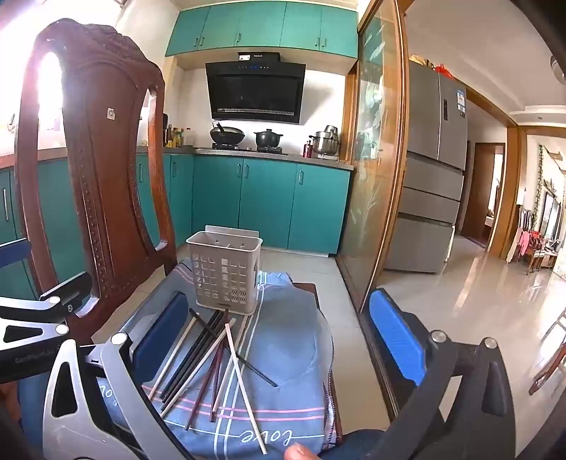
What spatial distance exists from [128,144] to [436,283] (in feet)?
6.745

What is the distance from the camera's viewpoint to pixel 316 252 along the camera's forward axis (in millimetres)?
1729

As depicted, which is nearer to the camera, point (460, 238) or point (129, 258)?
point (129, 258)

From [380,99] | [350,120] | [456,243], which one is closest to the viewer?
[380,99]

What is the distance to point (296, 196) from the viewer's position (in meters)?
1.600

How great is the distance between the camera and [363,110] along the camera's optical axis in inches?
53.41

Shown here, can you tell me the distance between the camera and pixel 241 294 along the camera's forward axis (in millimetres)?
403

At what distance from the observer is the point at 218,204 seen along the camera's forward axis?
1.648 meters

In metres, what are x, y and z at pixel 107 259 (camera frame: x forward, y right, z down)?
(0.279, -0.291, 0.049)

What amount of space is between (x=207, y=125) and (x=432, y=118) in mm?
2023

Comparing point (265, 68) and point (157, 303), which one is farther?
point (265, 68)

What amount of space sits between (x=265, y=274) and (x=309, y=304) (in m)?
0.161

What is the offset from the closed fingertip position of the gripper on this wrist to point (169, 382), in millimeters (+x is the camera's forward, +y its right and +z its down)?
(100, -162, 186)

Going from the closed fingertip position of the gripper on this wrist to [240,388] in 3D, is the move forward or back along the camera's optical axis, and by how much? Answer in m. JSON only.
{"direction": "forward", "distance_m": 0.117}

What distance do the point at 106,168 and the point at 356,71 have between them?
6.804ft

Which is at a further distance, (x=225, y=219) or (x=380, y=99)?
(x=225, y=219)

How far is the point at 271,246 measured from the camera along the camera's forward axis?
1.734 metres

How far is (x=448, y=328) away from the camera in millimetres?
914

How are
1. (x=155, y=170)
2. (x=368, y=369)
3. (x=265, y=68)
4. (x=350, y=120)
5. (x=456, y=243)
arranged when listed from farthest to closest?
(x=456, y=243) → (x=350, y=120) → (x=265, y=68) → (x=368, y=369) → (x=155, y=170)

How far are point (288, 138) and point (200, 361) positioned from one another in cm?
197.1

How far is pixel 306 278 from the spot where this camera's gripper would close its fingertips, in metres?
1.318

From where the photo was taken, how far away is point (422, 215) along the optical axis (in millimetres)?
1422

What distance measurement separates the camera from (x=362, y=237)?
1.234 meters

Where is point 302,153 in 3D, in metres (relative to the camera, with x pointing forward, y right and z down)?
(1.958, 0.211, -0.725)

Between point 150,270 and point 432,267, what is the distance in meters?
1.969

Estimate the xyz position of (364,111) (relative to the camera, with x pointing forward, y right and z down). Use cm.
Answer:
(133.8, 62.0, -86.6)

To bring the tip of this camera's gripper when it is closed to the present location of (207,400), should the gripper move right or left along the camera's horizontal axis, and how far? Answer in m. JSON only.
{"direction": "left", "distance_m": 0.100}
